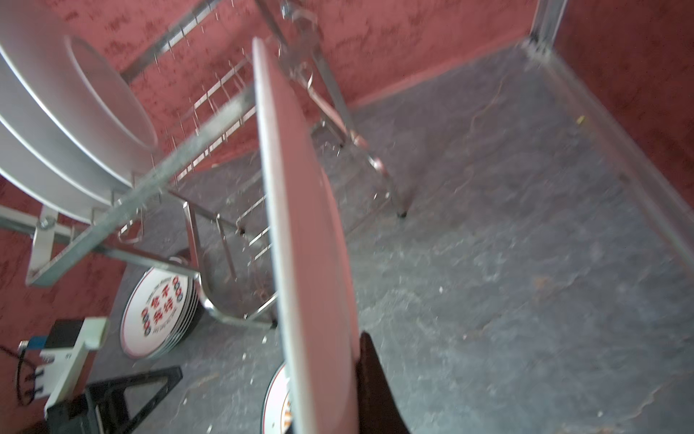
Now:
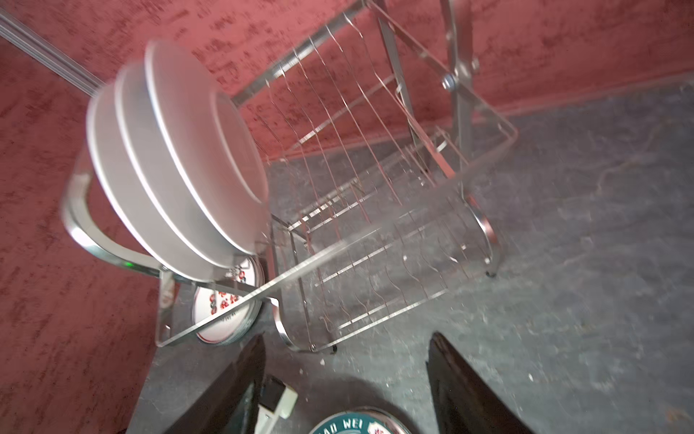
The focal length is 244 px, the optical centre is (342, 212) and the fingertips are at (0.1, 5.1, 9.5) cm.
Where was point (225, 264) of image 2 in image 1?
[103, 198]
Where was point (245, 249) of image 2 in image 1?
[122, 177]
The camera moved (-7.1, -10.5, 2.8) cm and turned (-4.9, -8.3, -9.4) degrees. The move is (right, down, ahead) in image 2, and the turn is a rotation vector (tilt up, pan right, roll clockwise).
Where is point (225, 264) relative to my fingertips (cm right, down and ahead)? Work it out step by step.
Same point in image 1: (103, 198)
Lens distortion: small
Corrected for the turn = (103, 198) rotated by (4.9, 8.3, 9.4) degrees = (168, 147)
Disparity in y = 147 - 264 = -117 px
Pixels from centre = 147 - 212 = -65 px
Depth = (focal length × move down - pixels from centre × move ahead) / disparity = (244 × (-10.5) - (-65) × 2.8) / (-117) = (-2562 - (-182)) / (-117) = -2380 / (-117) = 20.3 cm
Right of the camera ≈ -9.8 cm
Down from the camera ≈ 4.0 cm
Offset = (right, down, depth) - fingertips = (-9.8, 4.0, 20.3) - (0.1, 5.1, 9.5) = (-9.9, -1.1, 10.8) cm
Between the fingers? no
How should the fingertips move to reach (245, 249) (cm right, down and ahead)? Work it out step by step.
Same point in image 1: (122, 177)
Lens distortion: small
Corrected for the turn = (122, 177) rotated by (4.9, 8.3, 9.4) degrees = (184, 130)
Disparity in y = 130 - 249 = -119 px
Pixels from centre = 130 - 212 = -82 px
Depth = (focal length × move down - pixels from centre × move ahead) / disparity = (244 × (-10.5) - (-82) × 2.8) / (-119) = (-2562 - (-229.6)) / (-119) = -2332.4 / (-119) = 19.6 cm
Right of the camera ≈ -7.8 cm
Down from the camera ≈ 2.8 cm
Offset = (right, down, depth) - fingertips = (-7.8, 2.8, 19.6) - (0.1, 5.1, 9.5) = (-7.9, -2.3, 10.1) cm
Between the fingers? no
